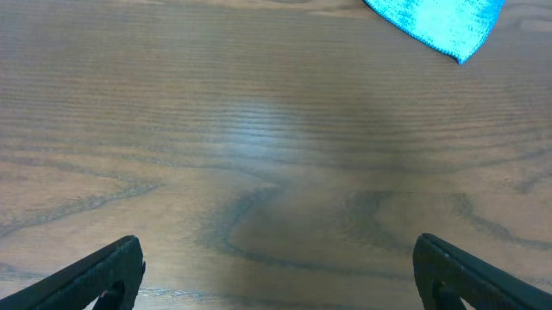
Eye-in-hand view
I need the distance between the fingertips and the cloth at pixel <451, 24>. Answer: 28.6 cm
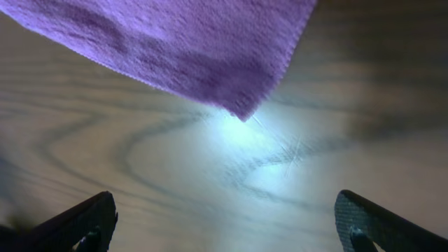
I need the distance between the fingertips and the purple cloth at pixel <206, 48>. Answer: 7.5 cm
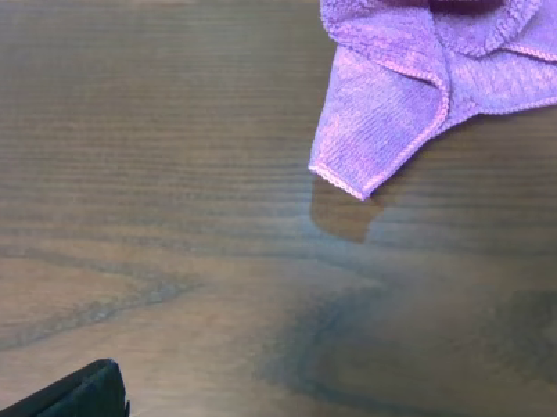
I need the distance between the fingertips and the purple cloth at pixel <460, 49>. Answer: 20.3 cm
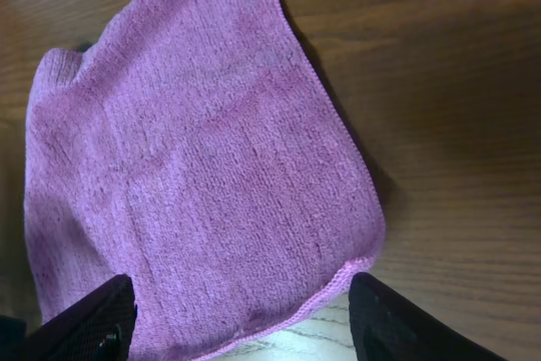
I need the distance between the fingertips and the purple cloth at pixel <198, 192>. Answer: 14.0 cm
